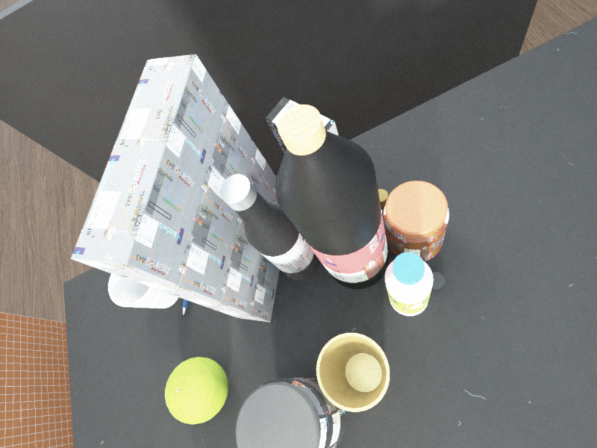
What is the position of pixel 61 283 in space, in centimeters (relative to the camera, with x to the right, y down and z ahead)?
(-96.7, 24.2, 147.8)

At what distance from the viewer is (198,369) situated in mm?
454

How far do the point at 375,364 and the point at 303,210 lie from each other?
26.7 cm

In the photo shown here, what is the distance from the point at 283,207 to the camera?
0.31 meters

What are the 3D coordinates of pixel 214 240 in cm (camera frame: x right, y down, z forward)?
(-8.4, 1.6, 36.3)

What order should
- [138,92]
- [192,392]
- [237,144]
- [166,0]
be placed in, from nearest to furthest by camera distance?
[138,92], [237,144], [192,392], [166,0]

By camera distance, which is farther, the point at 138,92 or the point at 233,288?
the point at 233,288

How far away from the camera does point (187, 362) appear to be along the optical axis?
1.528ft

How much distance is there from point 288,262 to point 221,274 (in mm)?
100

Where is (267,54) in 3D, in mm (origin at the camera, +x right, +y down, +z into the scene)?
(-68, -370, 792)

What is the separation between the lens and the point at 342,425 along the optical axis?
419 millimetres

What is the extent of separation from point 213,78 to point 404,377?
691 mm

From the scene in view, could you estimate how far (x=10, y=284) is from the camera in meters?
1.55

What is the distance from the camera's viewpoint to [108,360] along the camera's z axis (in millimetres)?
564

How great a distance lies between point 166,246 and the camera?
29.2 cm

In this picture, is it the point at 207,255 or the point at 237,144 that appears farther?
the point at 237,144

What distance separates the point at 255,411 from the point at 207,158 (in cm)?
24.2

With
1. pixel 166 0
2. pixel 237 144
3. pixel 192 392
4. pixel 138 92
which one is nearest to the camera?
pixel 138 92

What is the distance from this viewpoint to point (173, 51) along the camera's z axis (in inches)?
28.02

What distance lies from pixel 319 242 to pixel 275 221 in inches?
2.76

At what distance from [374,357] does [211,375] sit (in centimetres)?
20.5

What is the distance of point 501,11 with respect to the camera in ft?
3.05
